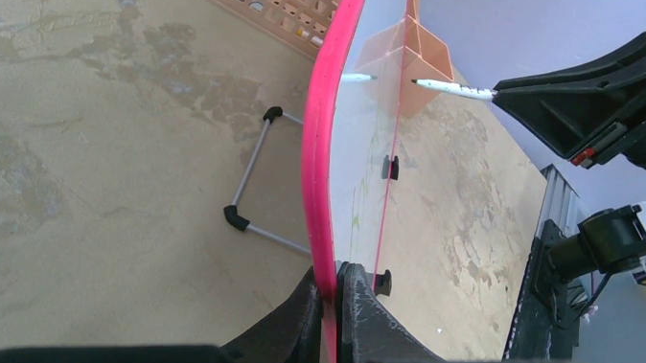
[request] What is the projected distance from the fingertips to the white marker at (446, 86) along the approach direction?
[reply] 23.9 cm
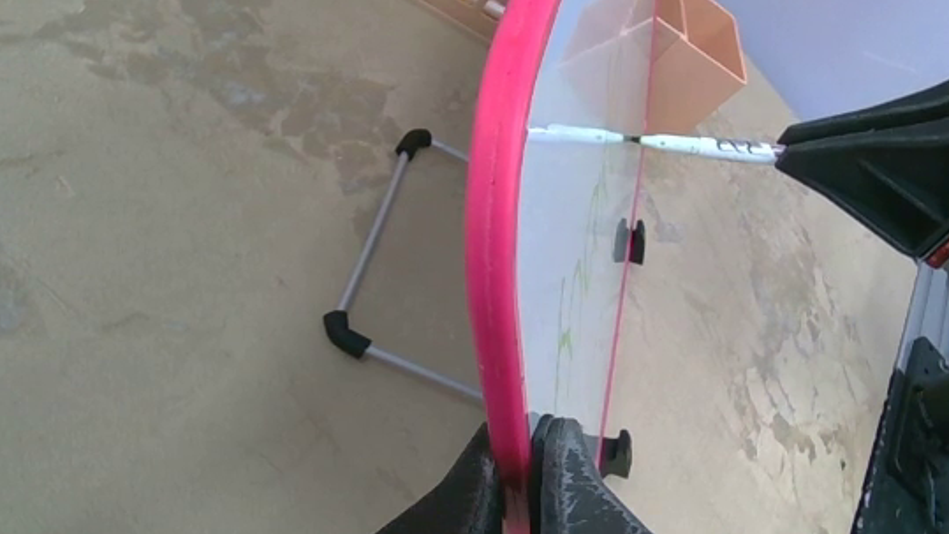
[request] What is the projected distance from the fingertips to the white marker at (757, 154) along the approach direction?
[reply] 22.3 cm
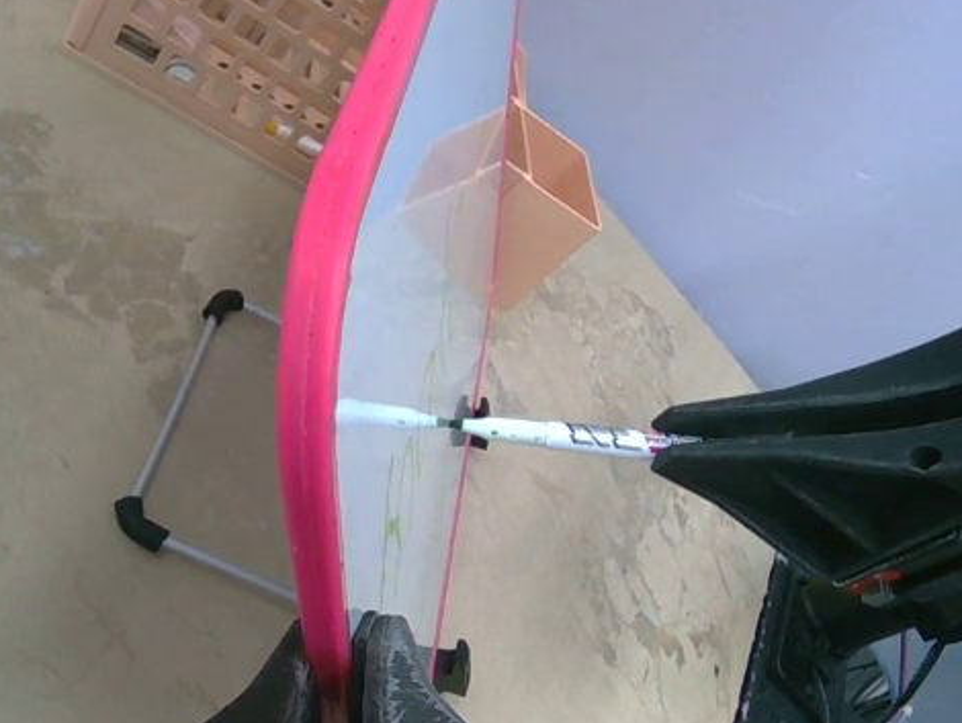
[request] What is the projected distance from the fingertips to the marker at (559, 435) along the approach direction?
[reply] 14.2 cm
